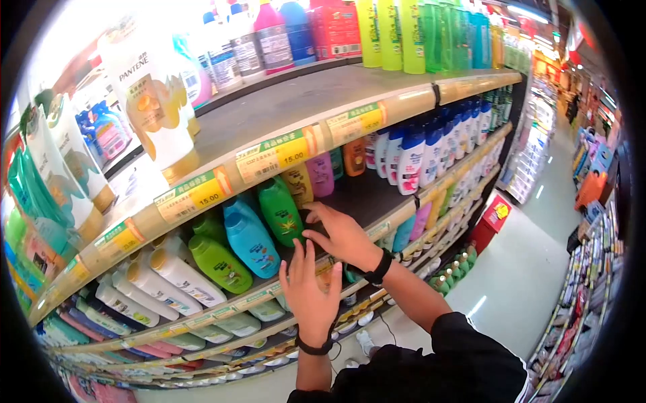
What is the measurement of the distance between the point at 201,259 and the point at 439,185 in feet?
1.84

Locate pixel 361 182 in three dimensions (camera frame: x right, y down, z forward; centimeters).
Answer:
(12.7, -3.3, 58.0)

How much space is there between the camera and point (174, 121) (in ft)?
0.51

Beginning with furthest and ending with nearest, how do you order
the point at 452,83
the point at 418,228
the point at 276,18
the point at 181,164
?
1. the point at 418,228
2. the point at 276,18
3. the point at 452,83
4. the point at 181,164

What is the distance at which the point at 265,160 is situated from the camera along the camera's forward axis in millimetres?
206

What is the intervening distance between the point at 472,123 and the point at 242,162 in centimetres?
62.4

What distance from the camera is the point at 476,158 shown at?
0.56 meters

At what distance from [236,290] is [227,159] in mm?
278

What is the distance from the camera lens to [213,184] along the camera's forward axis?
0.19 m

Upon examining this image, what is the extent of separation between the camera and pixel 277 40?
40.3 centimetres

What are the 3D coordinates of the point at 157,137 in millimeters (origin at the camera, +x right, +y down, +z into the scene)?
(-150, -53, 147)

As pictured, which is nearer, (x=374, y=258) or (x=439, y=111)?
(x=374, y=258)

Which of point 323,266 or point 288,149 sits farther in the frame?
point 323,266

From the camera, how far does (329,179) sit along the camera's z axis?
1.603 ft

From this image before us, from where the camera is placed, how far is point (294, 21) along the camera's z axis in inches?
16.45

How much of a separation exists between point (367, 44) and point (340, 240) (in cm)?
42.1

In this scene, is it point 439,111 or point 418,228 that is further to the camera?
point 418,228

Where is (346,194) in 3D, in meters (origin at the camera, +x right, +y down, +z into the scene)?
(0.087, 0.001, 0.595)

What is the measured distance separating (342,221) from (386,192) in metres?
0.29

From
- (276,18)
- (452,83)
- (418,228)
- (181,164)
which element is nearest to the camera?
(181,164)

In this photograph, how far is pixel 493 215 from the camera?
120.3 centimetres

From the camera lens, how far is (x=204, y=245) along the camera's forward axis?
0.26 m

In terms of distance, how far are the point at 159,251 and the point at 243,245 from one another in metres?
0.14
